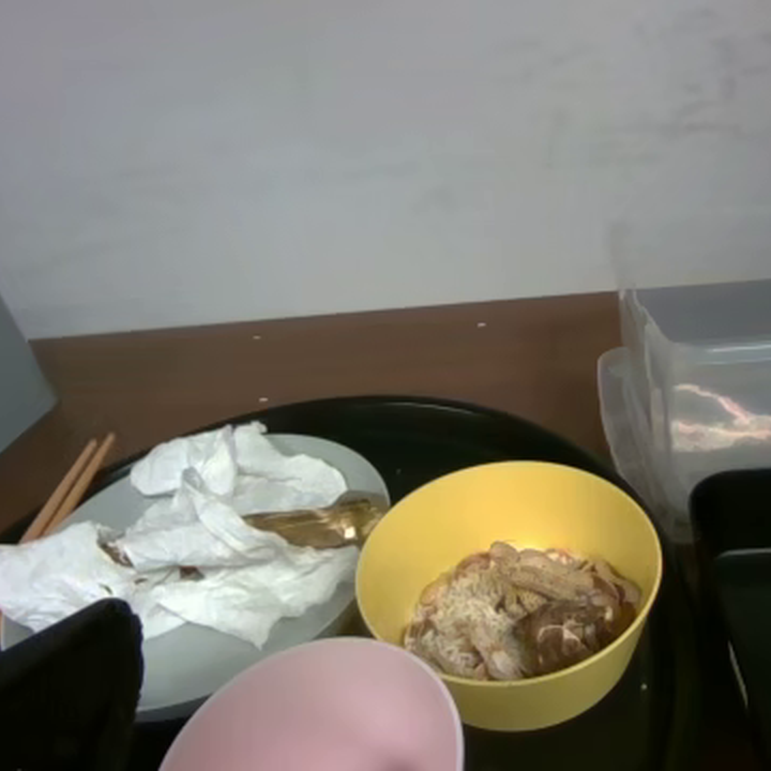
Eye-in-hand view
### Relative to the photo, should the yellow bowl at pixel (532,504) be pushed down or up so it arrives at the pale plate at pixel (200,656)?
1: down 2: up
1

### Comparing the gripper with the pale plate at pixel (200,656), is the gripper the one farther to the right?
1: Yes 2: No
1

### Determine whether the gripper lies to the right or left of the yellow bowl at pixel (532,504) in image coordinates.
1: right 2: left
2

